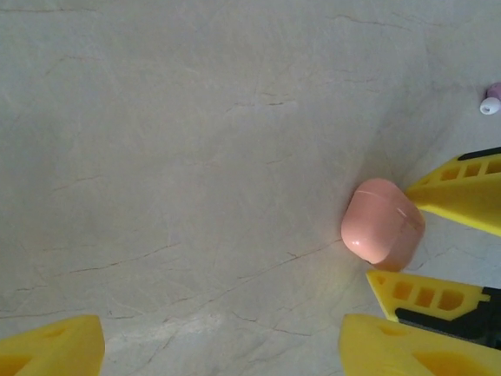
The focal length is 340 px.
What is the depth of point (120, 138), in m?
0.13
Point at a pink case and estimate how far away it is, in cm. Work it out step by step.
Location: (384, 226)
Endpoints: (366, 259), (400, 190)
Size in pixels = sqrt((400 - 366)^2 + (259 - 190)^2) = 77 px
Physical size ≈ 4.3 cm
Depth = focal length * physical size / size in pixels = 340 * 4.3 / 77 = 19.0 cm
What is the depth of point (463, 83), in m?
0.24
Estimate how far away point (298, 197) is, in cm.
17.7
